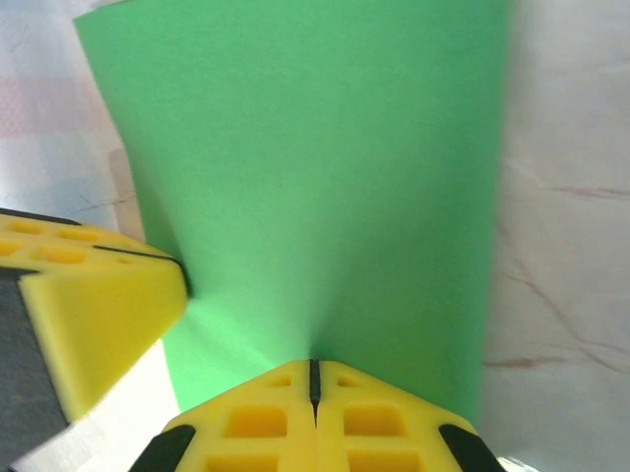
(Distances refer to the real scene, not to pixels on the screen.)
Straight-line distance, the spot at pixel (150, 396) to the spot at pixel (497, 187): 6 inches.
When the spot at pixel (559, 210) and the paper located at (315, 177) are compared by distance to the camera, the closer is the spot at pixel (559, 210).
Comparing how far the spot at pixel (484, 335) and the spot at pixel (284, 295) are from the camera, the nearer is the spot at pixel (484, 335).
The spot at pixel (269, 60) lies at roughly 3 inches from the camera.
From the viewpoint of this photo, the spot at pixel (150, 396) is 6 inches away.
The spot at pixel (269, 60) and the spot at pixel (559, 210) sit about 2 inches from each other.
